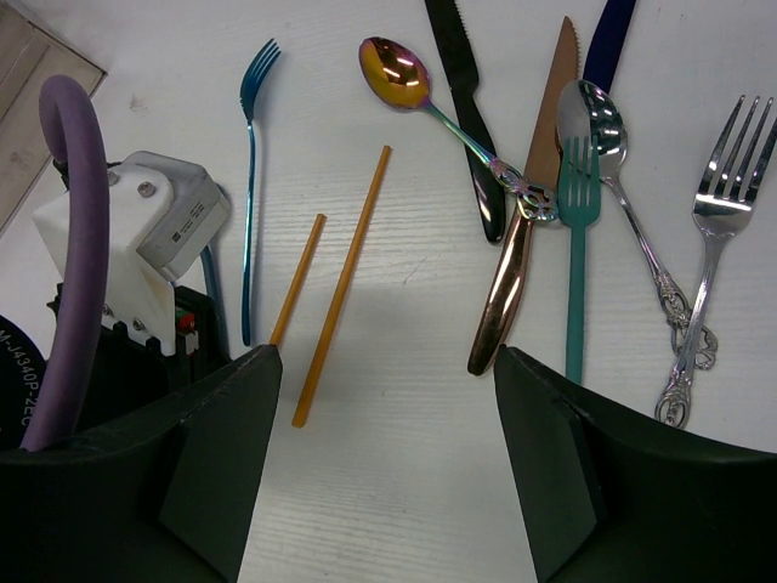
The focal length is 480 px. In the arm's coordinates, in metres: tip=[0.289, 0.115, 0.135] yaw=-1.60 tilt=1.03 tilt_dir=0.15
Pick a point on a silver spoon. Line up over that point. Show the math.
Silver spoon: pixel (589, 114)
Going straight down, the gripper lands at: (458, 357)
Error right in the picture ≈ 0.077 m
Error up in the picture ≈ 0.125 m
Picture right, in the arm's axes = (cos(yaw), sin(yaw)) = (cos(-1.60), sin(-1.60)) = (-0.029, -1.000)
Picture up, in the arm's axes = (-sin(yaw), cos(yaw)) = (1.000, -0.029)
Move = error right × picture right + error up × picture up = 0.077 × (-0.029, -1.000) + 0.125 × (1.000, -0.029) = (0.123, -0.081) m
Target = tip + move = (0.289, 0.115) + (0.123, -0.081) = (0.412, 0.034) m
Distance to move = √(0.123² + (-0.081)²) = 0.147 m
Lined up before the move (within 0.02 m)? 0.147 ≥ 0.02, so no
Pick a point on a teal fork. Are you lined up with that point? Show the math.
Teal fork: pixel (578, 181)
Going straight down, the gripper lands at: (458, 357)
Error right in the picture ≈ 0.070 m
Error up in the picture ≈ 0.095 m
Picture right, in the arm's axes = (cos(yaw), sin(yaw)) = (cos(-1.60), sin(-1.60)) = (-0.029, -1.000)
Picture up, in the arm's axes = (-sin(yaw), cos(yaw)) = (1.000, -0.029)
Move = error right × picture right + error up × picture up = 0.070 × (-0.029, -1.000) + 0.095 × (1.000, -0.029) = (0.093, -0.073) m
Target = tip + move = (0.289, 0.115) + (0.093, -0.073) = (0.382, 0.042) m
Distance to move = √(0.093² + (-0.073)²) = 0.118 m
Lined up (within 0.02 m)? 0.118 ≥ 0.02, so no
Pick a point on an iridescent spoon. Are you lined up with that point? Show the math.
Iridescent spoon: pixel (395, 73)
Going straight down, the gripper lands at: (458, 357)
Error right in the picture ≈ -0.030 m
Error up in the picture ≈ 0.172 m
Picture right, in the arm's axes = (cos(yaw), sin(yaw)) = (cos(-1.60), sin(-1.60)) = (-0.029, -1.000)
Picture up, in the arm's axes = (-sin(yaw), cos(yaw)) = (1.000, -0.029)
Move = error right × picture right + error up × picture up = -0.030 × (-0.029, -1.000) + 0.172 × (1.000, -0.029) = (0.173, 0.025) m
Target = tip + move = (0.289, 0.115) + (0.173, 0.025) = (0.462, 0.140) m
Distance to move = √(0.173² + 0.025²) = 0.175 m
Lined up (within 0.02 m)? 0.175 ≥ 0.02, so no
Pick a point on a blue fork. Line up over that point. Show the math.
Blue fork: pixel (268, 55)
Going straight down, the gripper lands at: (458, 357)
Error right in the picture ≈ -0.125 m
Error up in the picture ≈ 0.212 m
Picture right, in the arm's axes = (cos(yaw), sin(yaw)) = (cos(-1.60), sin(-1.60)) = (-0.029, -1.000)
Picture up, in the arm's axes = (-sin(yaw), cos(yaw)) = (1.000, -0.029)
Move = error right × picture right + error up × picture up = -0.125 × (-0.029, -1.000) + 0.212 × (1.000, -0.029) = (0.216, 0.119) m
Target = tip + move = (0.289, 0.115) + (0.216, 0.119) = (0.505, 0.234) m
Distance to move = √(0.216² + 0.119²) = 0.247 m
Lined up before the move (within 0.02 m)? 0.247 ≥ 0.02, so no
